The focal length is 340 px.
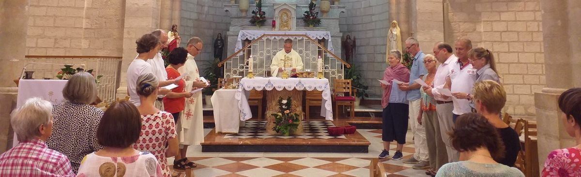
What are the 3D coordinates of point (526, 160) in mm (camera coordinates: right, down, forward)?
(2277, 695, 3318)

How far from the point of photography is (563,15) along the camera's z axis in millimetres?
3316

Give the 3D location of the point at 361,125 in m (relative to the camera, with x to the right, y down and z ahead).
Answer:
(1.45, 0.75, 7.04)

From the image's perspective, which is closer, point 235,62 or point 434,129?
point 434,129

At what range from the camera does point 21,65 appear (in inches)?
138

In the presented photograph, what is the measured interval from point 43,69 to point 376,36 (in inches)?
336

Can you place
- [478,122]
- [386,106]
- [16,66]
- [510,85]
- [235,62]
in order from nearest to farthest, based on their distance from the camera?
[478,122], [16,66], [386,106], [510,85], [235,62]

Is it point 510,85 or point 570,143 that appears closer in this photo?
point 570,143

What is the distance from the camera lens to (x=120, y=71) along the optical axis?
7.38 metres

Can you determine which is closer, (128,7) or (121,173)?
(121,173)

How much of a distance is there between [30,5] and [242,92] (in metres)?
5.61

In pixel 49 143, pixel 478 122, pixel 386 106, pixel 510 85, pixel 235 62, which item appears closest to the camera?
pixel 478 122

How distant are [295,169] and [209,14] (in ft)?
26.7

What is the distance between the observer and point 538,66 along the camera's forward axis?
703cm

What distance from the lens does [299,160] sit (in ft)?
14.2

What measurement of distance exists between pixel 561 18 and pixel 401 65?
1.64 metres

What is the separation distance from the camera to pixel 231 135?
5.46 meters

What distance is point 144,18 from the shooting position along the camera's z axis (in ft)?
24.0

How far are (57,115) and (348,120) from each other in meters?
5.99

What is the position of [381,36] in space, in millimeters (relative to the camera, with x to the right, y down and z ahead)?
(2702, -1527, 10164)

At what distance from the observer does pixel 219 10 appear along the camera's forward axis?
11.2 meters

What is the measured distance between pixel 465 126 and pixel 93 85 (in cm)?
195

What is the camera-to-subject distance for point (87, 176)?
1.39 m
